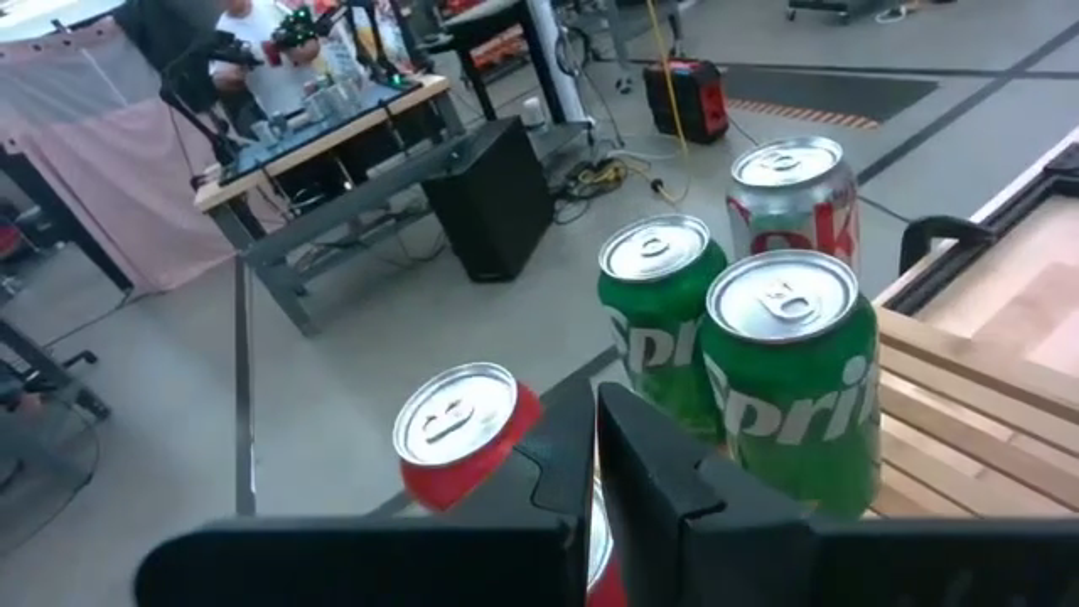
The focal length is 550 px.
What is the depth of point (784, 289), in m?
0.207
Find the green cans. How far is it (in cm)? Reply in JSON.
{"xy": [793, 371], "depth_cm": 19.2}
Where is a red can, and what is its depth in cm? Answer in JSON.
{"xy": [459, 429], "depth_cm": 21.0}
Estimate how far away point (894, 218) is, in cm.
195.1
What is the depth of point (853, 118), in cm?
260.0
